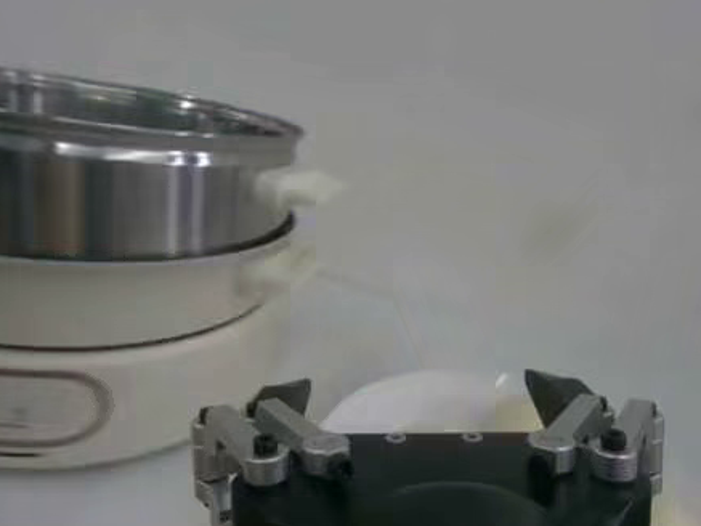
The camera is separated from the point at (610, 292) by 61.7 centimeters.
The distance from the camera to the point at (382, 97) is 65.4 centimeters.
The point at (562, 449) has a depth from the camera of 14.6 centimeters.
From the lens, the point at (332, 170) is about 69.2 centimeters away.
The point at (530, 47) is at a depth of 59.5 centimeters.
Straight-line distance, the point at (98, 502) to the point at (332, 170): 46.5 centimeters.
